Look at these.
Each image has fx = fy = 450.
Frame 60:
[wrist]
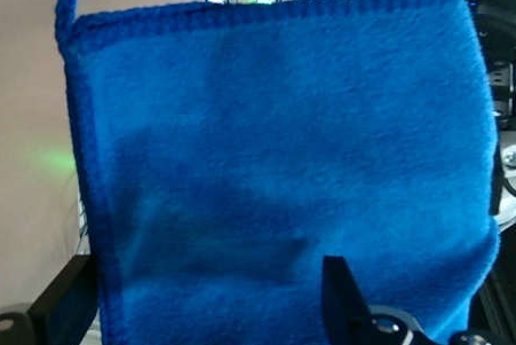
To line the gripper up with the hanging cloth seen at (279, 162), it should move 2.5 cm right and 4.9 cm up.
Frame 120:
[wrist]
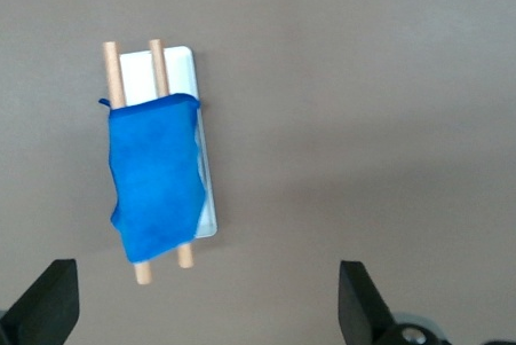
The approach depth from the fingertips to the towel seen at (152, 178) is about 26.8 cm.
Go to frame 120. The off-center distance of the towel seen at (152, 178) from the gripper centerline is 7.2 cm left.
